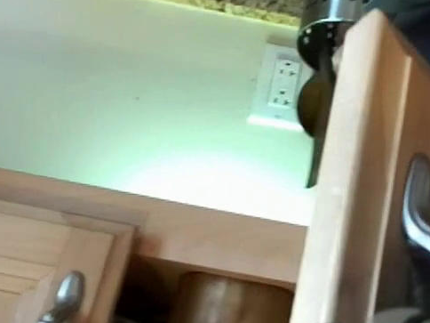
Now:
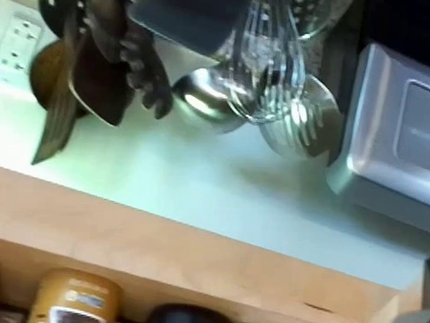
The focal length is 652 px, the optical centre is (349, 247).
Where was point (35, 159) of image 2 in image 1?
[307, 184]
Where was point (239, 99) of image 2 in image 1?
out of view
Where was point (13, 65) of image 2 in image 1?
[282, 102]
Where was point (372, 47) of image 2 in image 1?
out of view
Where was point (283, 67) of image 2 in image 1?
out of view
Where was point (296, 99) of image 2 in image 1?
out of view
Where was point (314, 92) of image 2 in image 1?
out of view
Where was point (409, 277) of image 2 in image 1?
out of view
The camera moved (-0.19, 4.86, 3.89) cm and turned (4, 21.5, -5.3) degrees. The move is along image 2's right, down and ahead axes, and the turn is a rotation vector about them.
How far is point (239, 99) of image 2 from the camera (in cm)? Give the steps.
In image 1: out of view, so can't triangulate
Depth: about 67.2 cm
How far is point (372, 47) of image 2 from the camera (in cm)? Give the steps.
In image 1: out of view, so can't triangulate
Depth: about 76.1 cm
